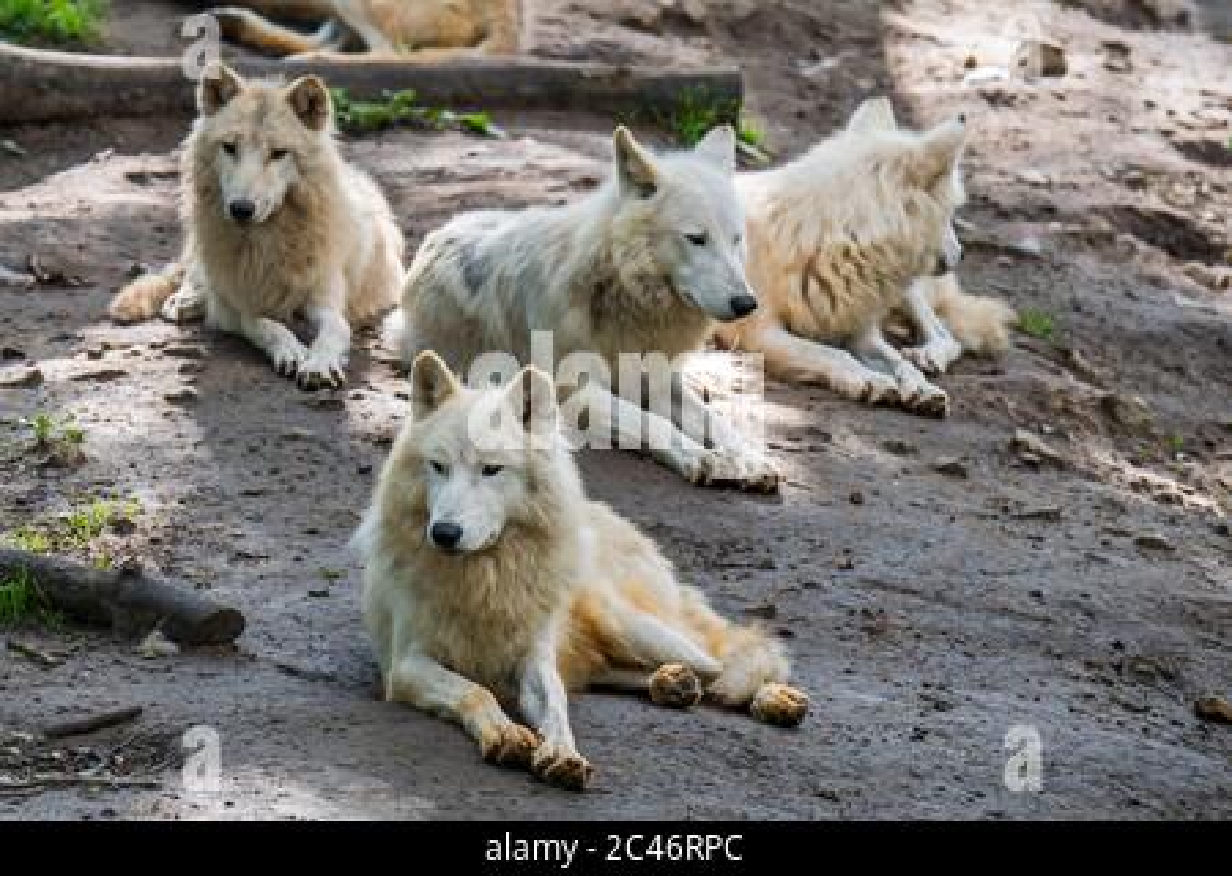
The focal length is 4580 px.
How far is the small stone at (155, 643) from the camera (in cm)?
1249.2
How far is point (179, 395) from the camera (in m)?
17.469
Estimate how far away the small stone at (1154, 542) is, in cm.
1742.2
